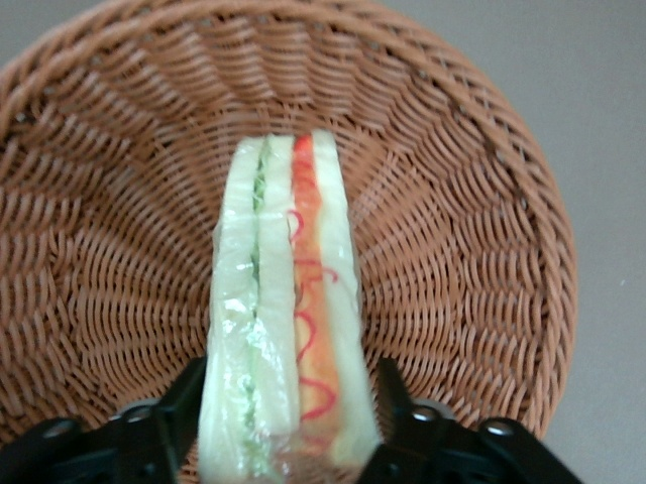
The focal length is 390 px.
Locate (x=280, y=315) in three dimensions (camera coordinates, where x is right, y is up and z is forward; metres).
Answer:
(-0.015, -0.022, 0.128)

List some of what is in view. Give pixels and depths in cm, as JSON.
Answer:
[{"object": "triangular white-bread sandwich", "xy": [287, 333], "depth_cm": 12.7}, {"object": "round reddish-brown wicker basket", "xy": [454, 233], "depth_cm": 21.3}]

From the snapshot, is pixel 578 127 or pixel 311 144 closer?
pixel 311 144

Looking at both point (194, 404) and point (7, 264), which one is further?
point (7, 264)

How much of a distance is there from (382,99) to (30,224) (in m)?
0.180

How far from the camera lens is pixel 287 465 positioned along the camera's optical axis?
12.1cm

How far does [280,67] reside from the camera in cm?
17.7

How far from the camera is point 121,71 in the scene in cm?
16.6

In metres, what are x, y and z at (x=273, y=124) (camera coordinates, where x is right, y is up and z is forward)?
(-0.027, 0.064, 0.203)

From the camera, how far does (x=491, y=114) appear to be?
6.43 inches

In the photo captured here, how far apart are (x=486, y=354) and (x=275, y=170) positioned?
146mm

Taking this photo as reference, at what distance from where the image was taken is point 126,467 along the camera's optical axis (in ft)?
0.278

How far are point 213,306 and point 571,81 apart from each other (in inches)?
8.72

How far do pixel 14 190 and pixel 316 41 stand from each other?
0.496 feet

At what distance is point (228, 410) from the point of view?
120 millimetres

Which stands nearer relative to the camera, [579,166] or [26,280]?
[26,280]

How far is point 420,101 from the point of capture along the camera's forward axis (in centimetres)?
17.5

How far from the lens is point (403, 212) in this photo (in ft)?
0.691
